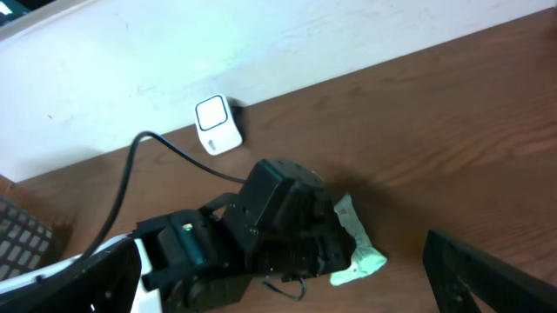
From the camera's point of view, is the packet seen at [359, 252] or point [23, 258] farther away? point [23, 258]
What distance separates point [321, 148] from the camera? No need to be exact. 572 mm
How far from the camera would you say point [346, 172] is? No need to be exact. 515 mm
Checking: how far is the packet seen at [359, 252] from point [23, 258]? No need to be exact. 634 mm
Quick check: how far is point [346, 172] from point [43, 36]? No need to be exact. 701 mm
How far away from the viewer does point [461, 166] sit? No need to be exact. 450 mm
